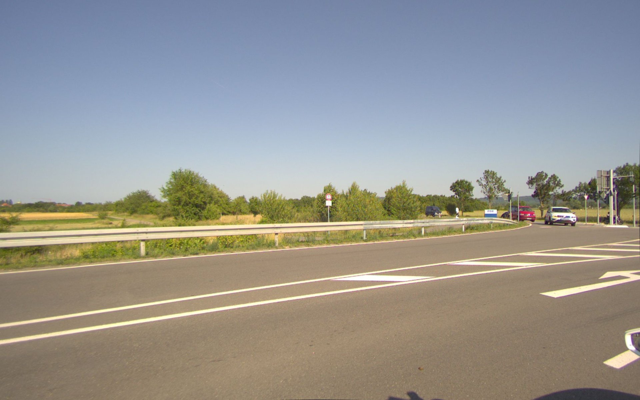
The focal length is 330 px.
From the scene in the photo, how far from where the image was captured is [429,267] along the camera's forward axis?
24.9 feet

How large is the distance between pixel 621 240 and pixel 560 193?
62013 mm

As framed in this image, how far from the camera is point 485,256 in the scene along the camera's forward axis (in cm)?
914

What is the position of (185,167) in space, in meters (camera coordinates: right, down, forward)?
(-25.37, -6.21, 60.95)

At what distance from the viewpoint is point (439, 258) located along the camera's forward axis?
28.5 ft

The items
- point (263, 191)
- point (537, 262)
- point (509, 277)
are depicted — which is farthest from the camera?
point (263, 191)

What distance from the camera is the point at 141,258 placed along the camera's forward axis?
26.4 feet

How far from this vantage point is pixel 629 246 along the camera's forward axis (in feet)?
40.2

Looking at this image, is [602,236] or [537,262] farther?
[602,236]

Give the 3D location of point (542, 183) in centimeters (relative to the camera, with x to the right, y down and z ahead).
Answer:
(4724, -388, 7051)

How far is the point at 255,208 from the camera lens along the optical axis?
46875mm

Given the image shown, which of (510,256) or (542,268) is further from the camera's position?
(510,256)

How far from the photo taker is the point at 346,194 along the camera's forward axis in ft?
156

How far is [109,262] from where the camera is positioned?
296 inches

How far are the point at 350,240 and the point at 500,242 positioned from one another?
5.76 m

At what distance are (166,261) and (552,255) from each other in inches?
414

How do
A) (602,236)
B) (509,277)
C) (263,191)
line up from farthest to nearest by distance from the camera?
(263,191), (602,236), (509,277)

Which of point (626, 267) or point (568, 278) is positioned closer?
point (568, 278)

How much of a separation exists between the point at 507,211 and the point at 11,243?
42608 millimetres

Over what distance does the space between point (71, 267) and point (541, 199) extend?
82434 millimetres

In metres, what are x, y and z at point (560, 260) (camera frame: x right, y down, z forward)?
(6.39, 1.50, 8.81)

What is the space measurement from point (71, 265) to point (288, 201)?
111ft

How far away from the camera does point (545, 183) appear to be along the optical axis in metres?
68.6
